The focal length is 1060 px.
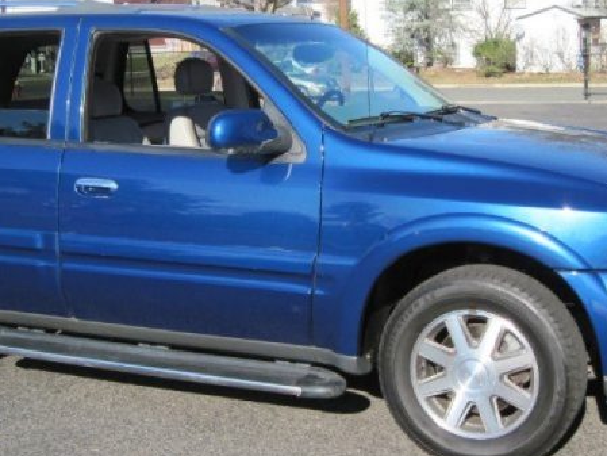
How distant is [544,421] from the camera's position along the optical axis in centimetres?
417

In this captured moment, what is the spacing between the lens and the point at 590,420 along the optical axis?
4.83 meters

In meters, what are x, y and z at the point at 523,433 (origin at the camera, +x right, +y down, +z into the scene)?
(0.85, 0.80, 4.22)

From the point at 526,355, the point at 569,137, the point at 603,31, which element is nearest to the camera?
the point at 526,355

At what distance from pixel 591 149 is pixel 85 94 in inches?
92.6

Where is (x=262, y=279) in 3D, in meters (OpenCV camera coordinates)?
(-0.17, 0.22, 4.48)

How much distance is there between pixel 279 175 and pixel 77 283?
1.14 meters

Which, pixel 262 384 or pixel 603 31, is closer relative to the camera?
pixel 262 384

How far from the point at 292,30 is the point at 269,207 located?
127 centimetres

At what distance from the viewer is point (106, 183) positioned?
476cm

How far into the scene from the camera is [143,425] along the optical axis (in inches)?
189

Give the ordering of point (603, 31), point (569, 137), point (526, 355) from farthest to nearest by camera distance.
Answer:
point (603, 31) > point (569, 137) > point (526, 355)

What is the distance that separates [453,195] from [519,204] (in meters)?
0.26

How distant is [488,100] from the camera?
1168 inches

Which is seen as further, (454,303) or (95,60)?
(95,60)

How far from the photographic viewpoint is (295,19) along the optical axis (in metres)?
5.55

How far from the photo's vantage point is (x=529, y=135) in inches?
193

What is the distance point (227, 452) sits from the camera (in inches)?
177

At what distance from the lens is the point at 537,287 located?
4196mm

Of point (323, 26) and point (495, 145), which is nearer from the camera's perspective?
point (495, 145)

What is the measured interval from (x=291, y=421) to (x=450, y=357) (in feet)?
3.02

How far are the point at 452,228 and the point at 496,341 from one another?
486mm

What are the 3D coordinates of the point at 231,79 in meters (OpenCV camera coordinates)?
(-0.37, -0.78, 5.48)
